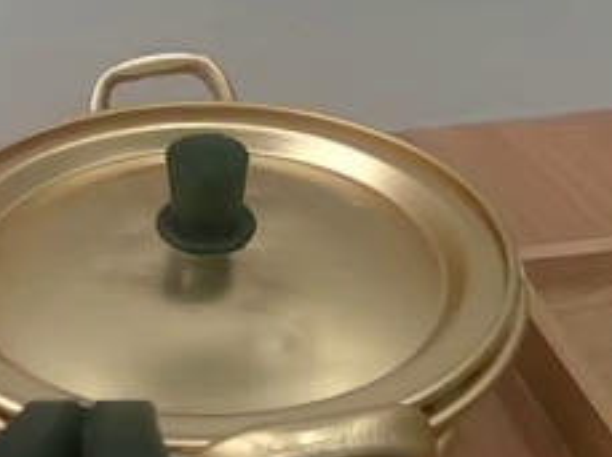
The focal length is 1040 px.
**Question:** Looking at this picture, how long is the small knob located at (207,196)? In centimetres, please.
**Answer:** 3.3 cm

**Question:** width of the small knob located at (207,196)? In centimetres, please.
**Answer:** 2.0 cm

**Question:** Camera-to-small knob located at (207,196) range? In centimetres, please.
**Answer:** 28.0 cm

